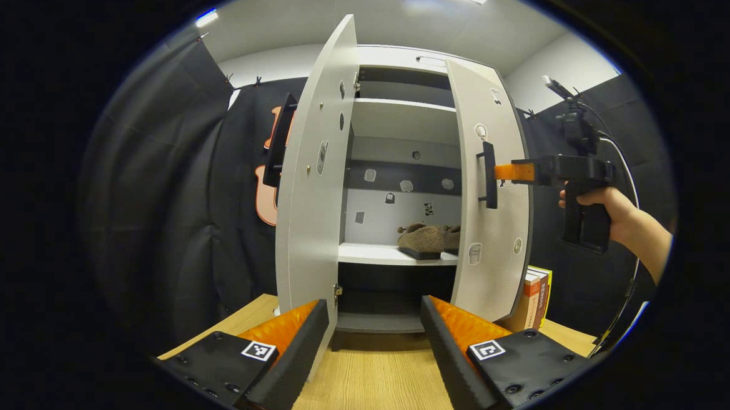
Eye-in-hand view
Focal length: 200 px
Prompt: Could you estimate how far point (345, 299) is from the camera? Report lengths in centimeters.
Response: 57.4 centimeters

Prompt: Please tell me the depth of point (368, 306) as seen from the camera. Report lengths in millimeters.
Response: 534 millimeters

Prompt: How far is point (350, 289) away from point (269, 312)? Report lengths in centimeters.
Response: 35.9 centimeters

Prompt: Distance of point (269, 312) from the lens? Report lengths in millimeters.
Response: 617 millimeters

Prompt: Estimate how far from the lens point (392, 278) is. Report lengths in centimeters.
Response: 71.4 centimeters

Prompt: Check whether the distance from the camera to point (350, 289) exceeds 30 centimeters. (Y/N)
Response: Y

